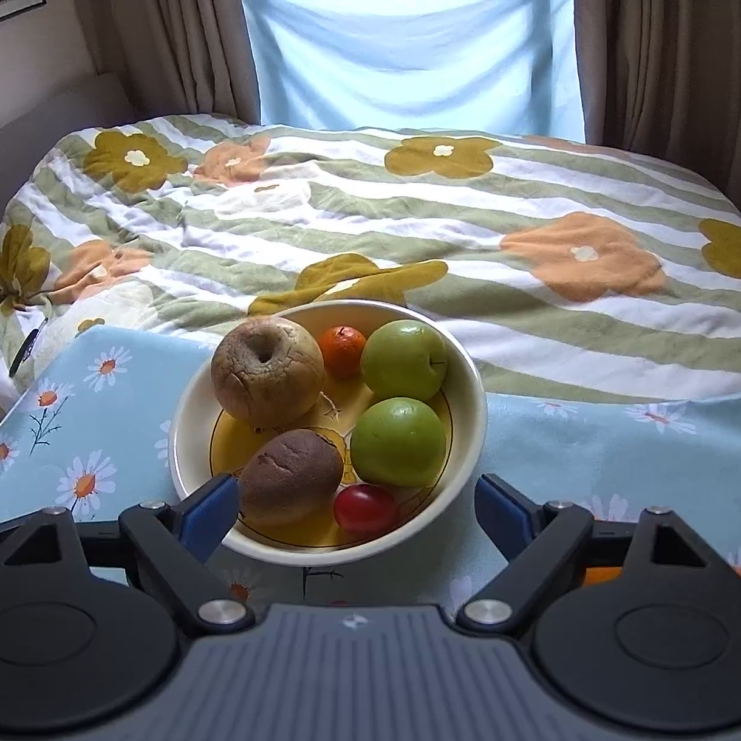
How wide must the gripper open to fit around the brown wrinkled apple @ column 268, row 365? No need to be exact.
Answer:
Something like 7 centimetres.
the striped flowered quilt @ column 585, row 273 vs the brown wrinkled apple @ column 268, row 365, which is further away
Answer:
The striped flowered quilt, by depth.
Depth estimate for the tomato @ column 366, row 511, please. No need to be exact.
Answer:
The camera is 23 centimetres from the tomato @ column 366, row 511.
